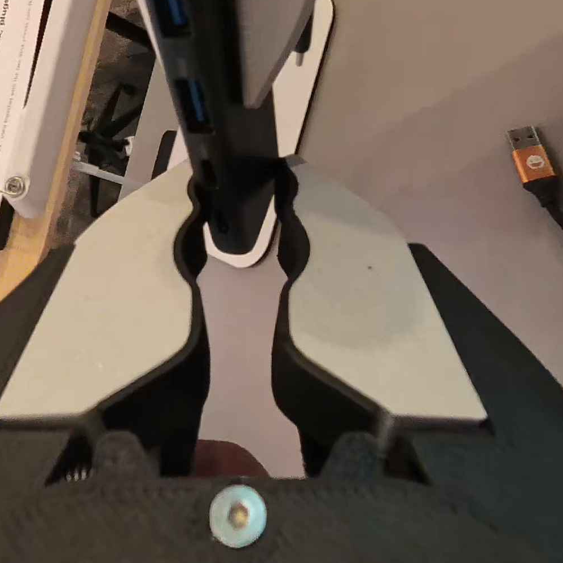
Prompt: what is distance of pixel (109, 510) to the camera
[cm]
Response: It's about 5.3 cm away.

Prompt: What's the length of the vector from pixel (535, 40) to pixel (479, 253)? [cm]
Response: Around 11.4 cm, point to point.

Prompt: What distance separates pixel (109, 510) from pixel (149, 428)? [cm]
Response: I get 2.0 cm.

